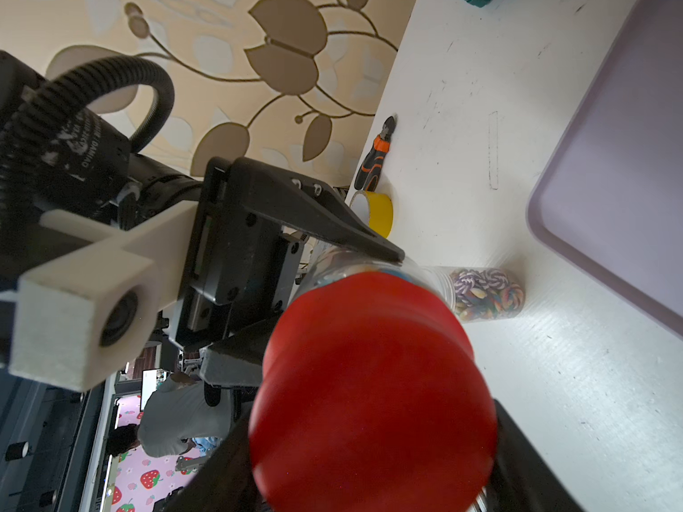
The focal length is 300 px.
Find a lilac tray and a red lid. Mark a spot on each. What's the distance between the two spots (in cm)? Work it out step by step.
Lilac tray: pixel (641, 206), depth ≈ 23.3 cm
Red lid: pixel (372, 428), depth ≈ 7.1 cm
Gap in the image plane ≈ 22.5 cm
Depth gap = 23.3 − 7.1 = 16.2 cm
Distance = √(gap in the image plane² + depth gap²) = √(22.5² + 16.2²) = 27.7 cm
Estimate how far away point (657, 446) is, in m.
0.23
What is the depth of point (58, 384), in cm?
7.9
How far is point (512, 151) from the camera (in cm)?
33.4
